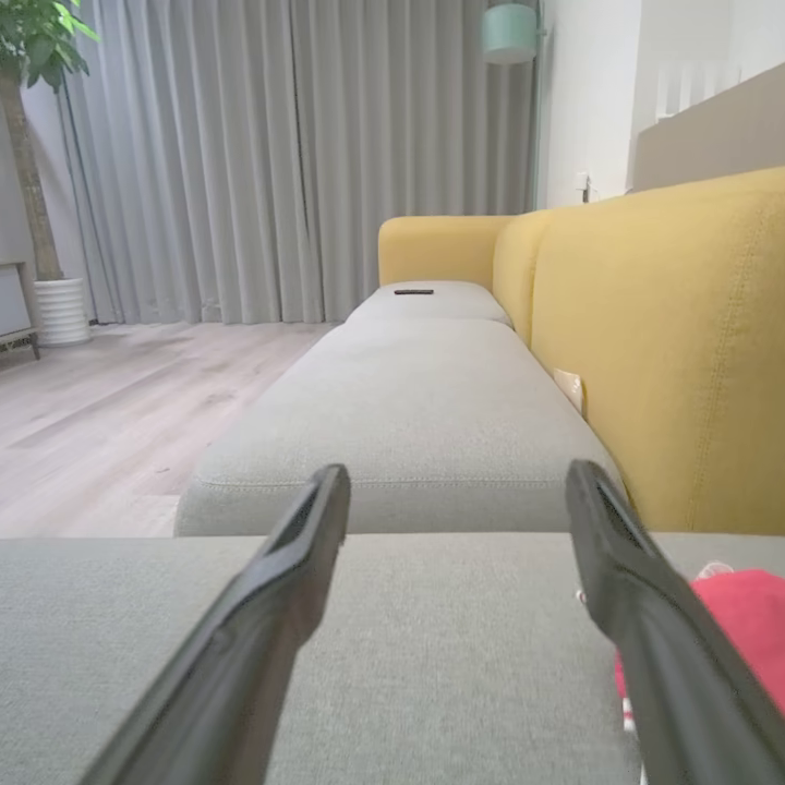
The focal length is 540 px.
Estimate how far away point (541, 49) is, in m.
3.132
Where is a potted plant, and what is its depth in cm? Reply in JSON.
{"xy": [10, 36], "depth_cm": 241.5}
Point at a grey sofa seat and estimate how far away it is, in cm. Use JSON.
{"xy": [418, 399], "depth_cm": 80.7}
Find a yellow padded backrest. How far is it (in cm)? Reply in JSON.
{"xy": [767, 301], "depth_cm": 50.0}
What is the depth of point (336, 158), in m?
3.390
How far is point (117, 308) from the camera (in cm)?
370.4
